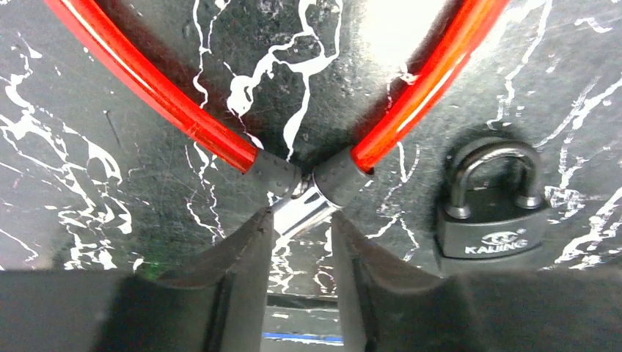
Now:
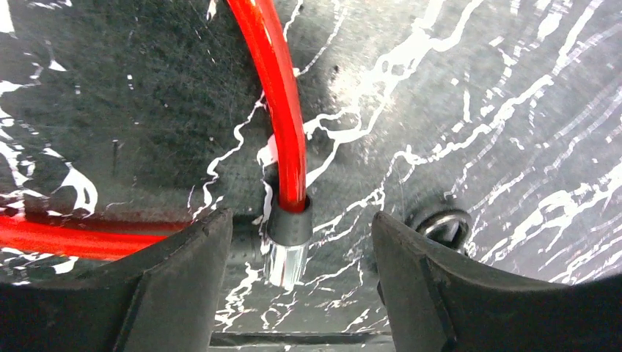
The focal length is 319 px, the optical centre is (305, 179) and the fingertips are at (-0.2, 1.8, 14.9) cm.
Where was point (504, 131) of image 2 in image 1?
[555, 10]
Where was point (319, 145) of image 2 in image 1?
[286, 83]
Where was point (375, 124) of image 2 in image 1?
[342, 43]
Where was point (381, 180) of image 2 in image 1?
[383, 114]
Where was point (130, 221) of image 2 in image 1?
[152, 184]
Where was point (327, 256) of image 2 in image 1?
[357, 213]
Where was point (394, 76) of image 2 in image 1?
out of view
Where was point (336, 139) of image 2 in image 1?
[303, 72]
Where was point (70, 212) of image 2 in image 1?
[106, 180]
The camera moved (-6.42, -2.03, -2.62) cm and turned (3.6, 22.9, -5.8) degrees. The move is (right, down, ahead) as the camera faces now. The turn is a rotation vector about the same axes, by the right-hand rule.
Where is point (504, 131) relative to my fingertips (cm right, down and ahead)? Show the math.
Match in image 1: (555, 10)
Lens distortion: small
Without the rotation = (555, 10) rotated by (-3.6, -22.9, 5.8) degrees = (399, 78)
Shift in x = 399 - 504 = -105 px
Pixels from centre = 399 - 305 = 94 px
Depth = (focal length * move right - pixels from centre * move ahead) / shift = (319 * (-6.42) - 94 * (-2.62)) / (-105) = (-2047.98 - (-246.28)) / (-105) = -1801.7 / (-105) = 17.2 cm
Right of the camera = (x - centre x) * depth / focal length = (504 - 305) * 17.2 / 319 = 10.7 cm
Down from the camera = (y - centre y) * depth / focal length = (131 - 179) * 17.2 / 319 = -2.6 cm
From the fingertips = (right, down, depth) - fingertips = (10.7, -2.6, 17.2) - (-0.2, 1.8, 14.9) = (10.9, -4.4, 2.3) cm
Is that point where the fingertips would close? no
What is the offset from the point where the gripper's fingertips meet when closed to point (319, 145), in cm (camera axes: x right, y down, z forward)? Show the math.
Match in image 1: (286, 83)
Lens distortion: small
Without the rotation = (286, 83) rotated by (-3.6, -22.9, 5.8) degrees = (159, 87)
Shift in x = 159 - 319 = -160 px
Pixels from centre = 159 - 305 = -146 px
Depth = (focal length * move right - pixels from centre * move ahead) / shift = (319 * (-6.42) - (-146) * (-2.62)) / (-160) = (-2047.98 - 382.52) / (-160) = -2430.5 / (-160) = 15.2 cm
Right of the camera = (x - centre x) * depth / focal length = (319 - 305) * 15.2 / 319 = 0.7 cm
Down from the camera = (y - centre y) * depth / focal length = (145 - 179) * 15.2 / 319 = -1.6 cm
From the fingertips = (right, down, depth) - fingertips = (0.7, -1.6, 15.2) - (-0.2, 1.8, 14.9) = (0.9, -3.4, 0.3) cm
Is that point where the fingertips would close? no
